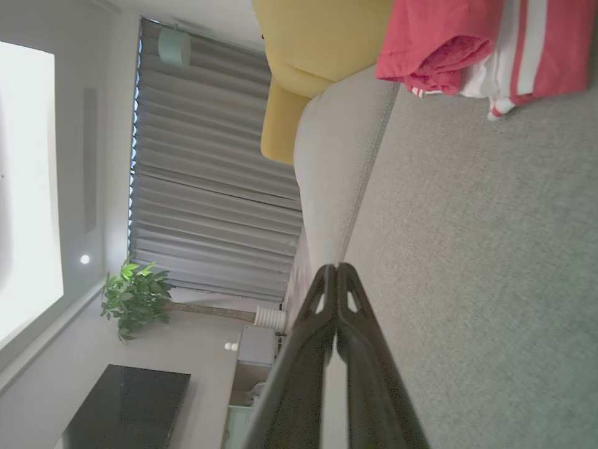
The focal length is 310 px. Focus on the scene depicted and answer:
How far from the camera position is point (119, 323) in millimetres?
3208

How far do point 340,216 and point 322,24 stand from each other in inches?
16.38

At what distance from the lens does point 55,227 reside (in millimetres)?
3039

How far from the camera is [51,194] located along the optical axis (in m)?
2.91

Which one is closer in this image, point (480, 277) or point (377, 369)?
point (377, 369)

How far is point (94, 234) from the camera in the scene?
3.81m

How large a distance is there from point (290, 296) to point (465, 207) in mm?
3636

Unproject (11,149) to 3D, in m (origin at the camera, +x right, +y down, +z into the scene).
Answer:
(-2.120, -0.547, 2.468)

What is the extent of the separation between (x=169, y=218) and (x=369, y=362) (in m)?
4.18

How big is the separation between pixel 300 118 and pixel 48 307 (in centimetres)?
301.4

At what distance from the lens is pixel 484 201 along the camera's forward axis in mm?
164

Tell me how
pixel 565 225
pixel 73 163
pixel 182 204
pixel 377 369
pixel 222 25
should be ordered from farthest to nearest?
pixel 182 204 > pixel 73 163 > pixel 222 25 > pixel 565 225 > pixel 377 369

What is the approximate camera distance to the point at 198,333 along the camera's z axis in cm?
342.3

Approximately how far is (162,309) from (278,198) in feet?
6.04

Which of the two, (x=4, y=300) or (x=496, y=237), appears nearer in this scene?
(x=496, y=237)

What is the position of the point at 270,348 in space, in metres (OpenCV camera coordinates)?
(-0.280, 1.227, 3.004)

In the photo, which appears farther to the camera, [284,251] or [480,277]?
[284,251]

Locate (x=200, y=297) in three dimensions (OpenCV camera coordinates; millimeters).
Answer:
(-1258, 952, 4064)

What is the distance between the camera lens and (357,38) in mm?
693

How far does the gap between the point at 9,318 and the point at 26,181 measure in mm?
1165

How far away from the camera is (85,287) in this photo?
3827 millimetres

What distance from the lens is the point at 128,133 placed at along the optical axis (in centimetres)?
355.1

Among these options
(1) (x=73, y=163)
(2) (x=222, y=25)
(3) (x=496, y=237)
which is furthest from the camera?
(1) (x=73, y=163)
